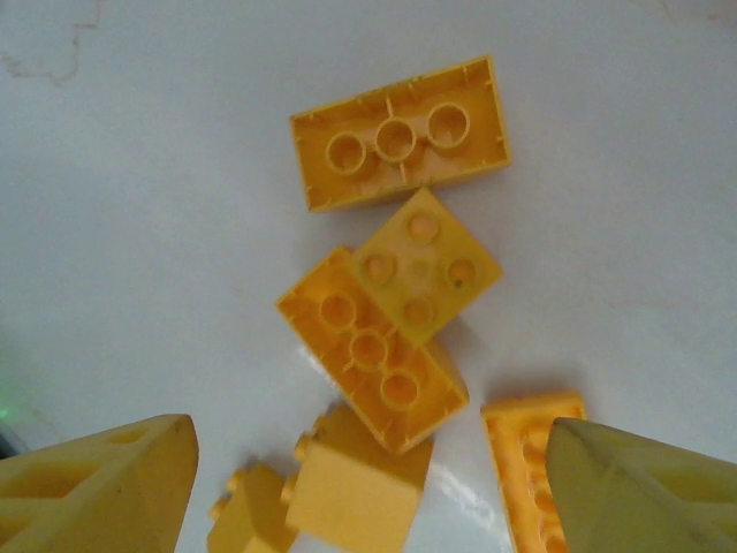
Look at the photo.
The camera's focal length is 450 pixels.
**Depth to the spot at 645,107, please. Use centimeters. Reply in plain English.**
The range from the camera to the spot at 645,107 is 13.8 cm.

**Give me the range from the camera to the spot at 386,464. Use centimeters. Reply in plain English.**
The estimated depth of the spot at 386,464 from the camera is 14.2 cm.

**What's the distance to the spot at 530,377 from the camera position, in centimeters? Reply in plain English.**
The depth of the spot at 530,377 is 15.4 cm.

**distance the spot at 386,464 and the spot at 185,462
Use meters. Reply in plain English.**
The direct distance between the spot at 386,464 and the spot at 185,462 works out to 0.071 m.

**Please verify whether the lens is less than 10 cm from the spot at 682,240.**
no

